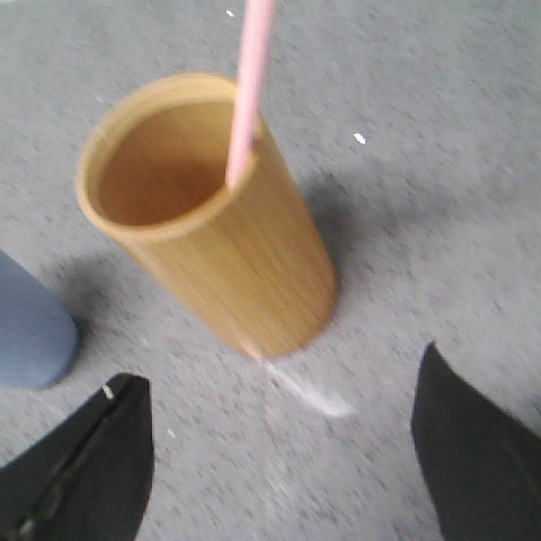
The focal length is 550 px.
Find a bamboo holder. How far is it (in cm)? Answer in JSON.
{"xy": [206, 211], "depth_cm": 20.1}
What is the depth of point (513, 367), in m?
0.265
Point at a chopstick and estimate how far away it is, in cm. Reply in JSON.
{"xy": [250, 83], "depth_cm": 18.3}
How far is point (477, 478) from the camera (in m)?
0.084
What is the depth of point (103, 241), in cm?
40.1
